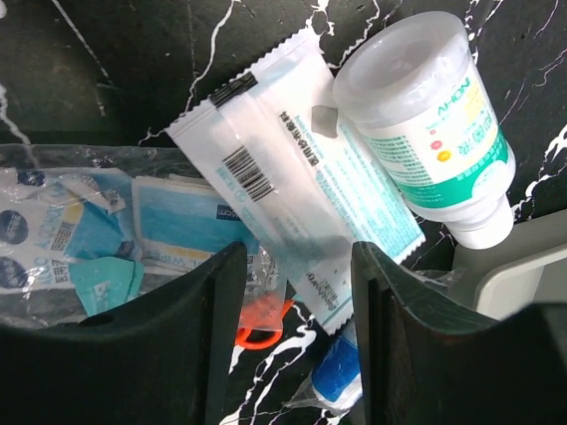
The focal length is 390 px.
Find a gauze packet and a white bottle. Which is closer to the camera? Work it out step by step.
Gauze packet: pixel (269, 139), depth: about 13.3 cm
White bottle: pixel (411, 90), depth: about 11.3 cm
Depths: 11.3 < 13.3
Closer: white bottle
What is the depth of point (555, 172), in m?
0.220
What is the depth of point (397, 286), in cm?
9.6
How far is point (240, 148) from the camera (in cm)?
12.9
